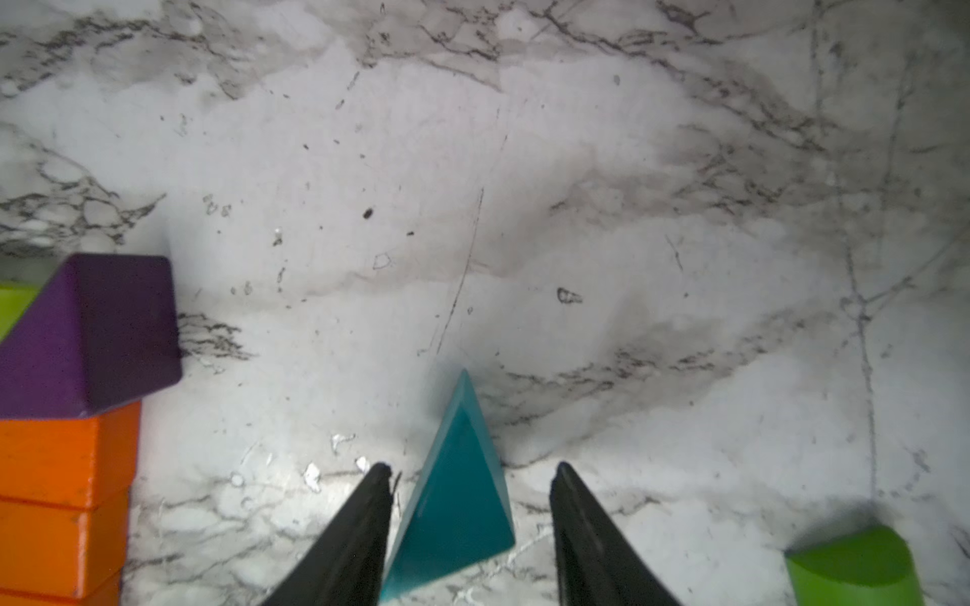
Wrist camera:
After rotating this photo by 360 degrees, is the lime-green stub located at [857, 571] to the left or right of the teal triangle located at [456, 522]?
Right

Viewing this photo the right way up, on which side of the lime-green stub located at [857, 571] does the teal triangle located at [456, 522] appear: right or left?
Left

